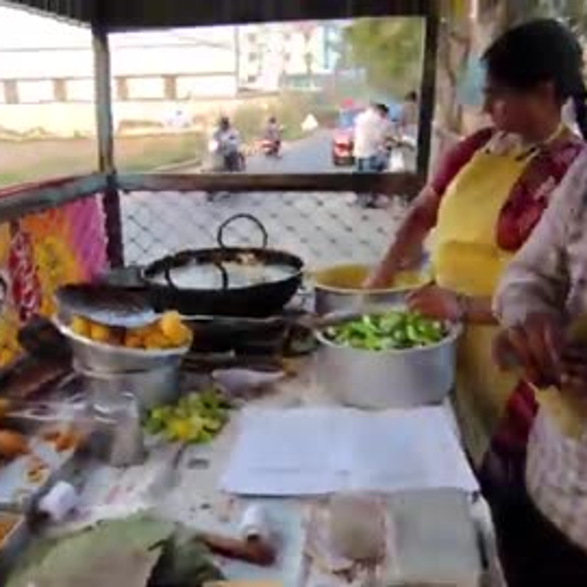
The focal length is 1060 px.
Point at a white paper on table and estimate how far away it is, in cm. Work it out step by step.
Location: (344, 453)
Edges: (231, 455), (461, 451)
Apparent span = √((461 − 231)² + (455 − 451)²) = 230 px
Real span ≈ 42.3 cm
Depth = focal length × real span / apparent span = 1060 × 42.3 / 230 = 194.9 cm
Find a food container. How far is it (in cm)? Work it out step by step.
Location: (388, 372)
Edges: (316, 375), (453, 370)
Apparent span = √((453 − 316)² + (375 − 370)²) = 137 px
Real span ≈ 27.7 cm
Depth = focal length × real span / apparent span = 1060 × 27.7 / 137 = 214.3 cm
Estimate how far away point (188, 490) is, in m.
1.848
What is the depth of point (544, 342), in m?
1.661
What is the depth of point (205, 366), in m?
2.379
